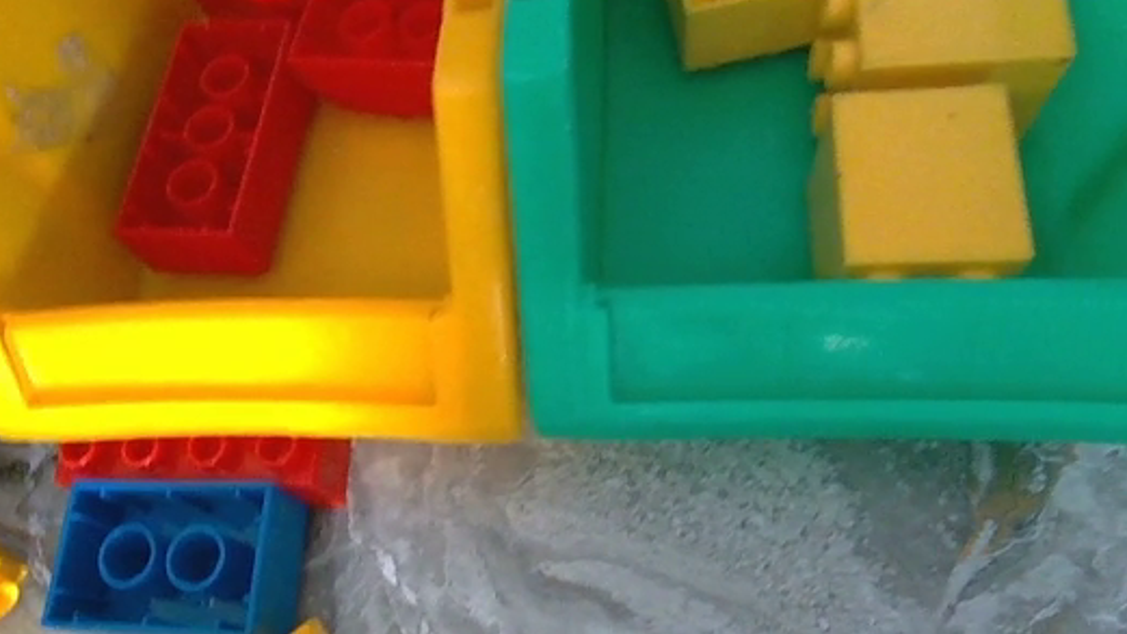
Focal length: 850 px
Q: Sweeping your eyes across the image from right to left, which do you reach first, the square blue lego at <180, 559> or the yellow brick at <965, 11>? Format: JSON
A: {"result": "the yellow brick"}
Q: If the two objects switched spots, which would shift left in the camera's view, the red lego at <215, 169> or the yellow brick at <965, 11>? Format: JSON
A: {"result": "the yellow brick"}
